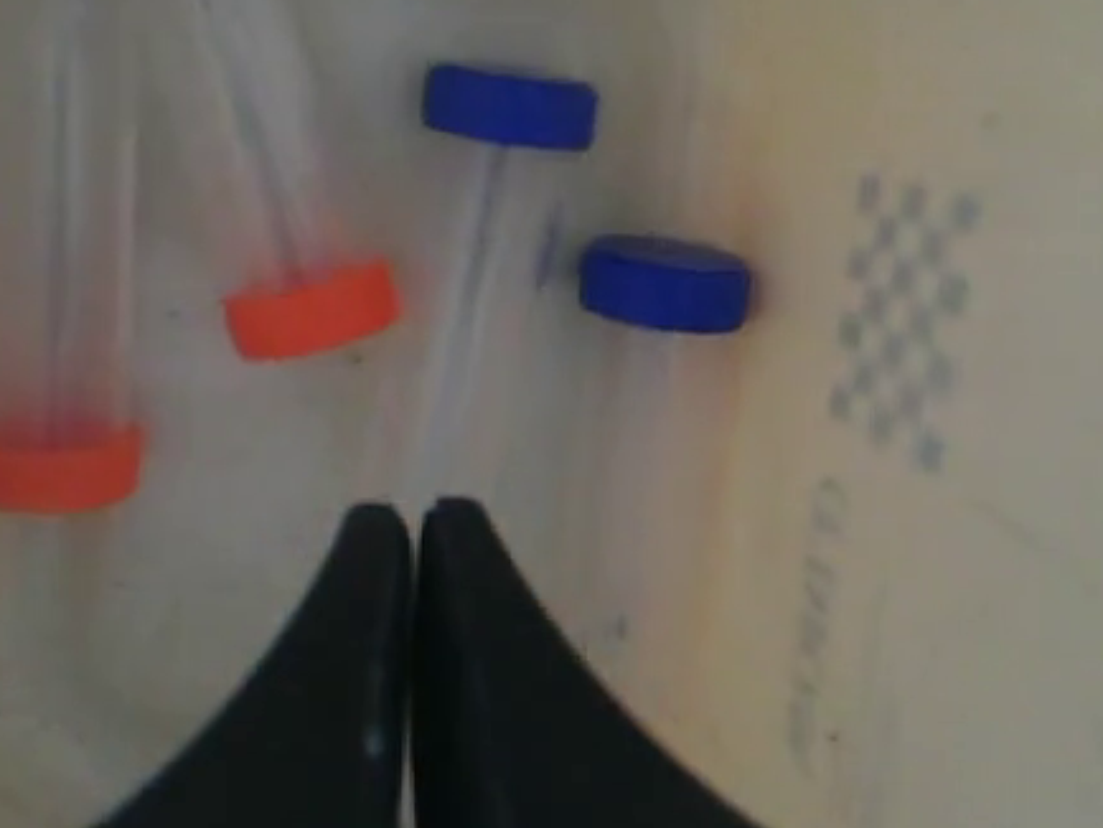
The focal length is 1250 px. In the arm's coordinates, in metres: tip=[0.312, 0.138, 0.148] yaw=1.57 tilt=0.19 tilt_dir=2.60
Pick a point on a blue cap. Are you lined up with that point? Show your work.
Blue cap: at (489, 105)
Going straight down, the gripper lands at: (346, 292)
Gap right in the image ≈ 0.028 m
Gap up in the image ≈ 0.038 m
Image right, in the arm's axes = (cos(yaw), sin(yaw)) = (cos(1.57), sin(1.57)) = (0.001, 1.000)
Image up, in the arm's axes = (-sin(yaw), cos(yaw)) = (-1.000, 0.001)
Move = gap right × image right + gap up × image up = 0.028 × (0.001, 1.000) + 0.038 × (-1.000, 0.001) = (-0.038, 0.028) m
Target = tip + move = (0.312, 0.138) + (-0.038, 0.028) = (0.274, 0.166) m
Distance to move = √((-0.038)² + 0.028²) = 0.047 m
Lined up (within 0.02 m)? 0.047 ≥ 0.02, so no
